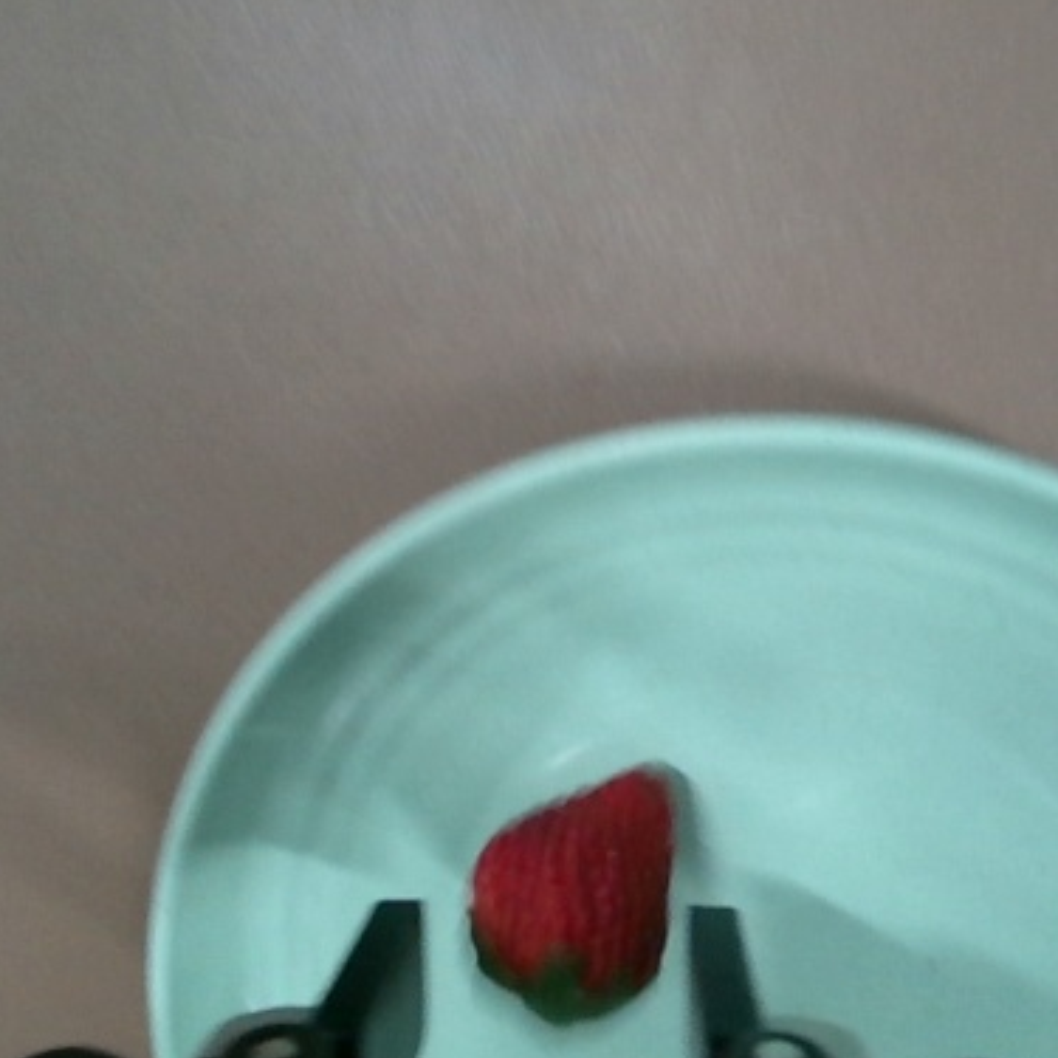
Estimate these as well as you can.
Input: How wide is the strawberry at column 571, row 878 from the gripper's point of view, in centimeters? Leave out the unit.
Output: 2.6
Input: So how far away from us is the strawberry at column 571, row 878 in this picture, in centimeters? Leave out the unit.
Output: 14.0
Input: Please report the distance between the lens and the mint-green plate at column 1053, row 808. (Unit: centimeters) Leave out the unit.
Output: 16.4
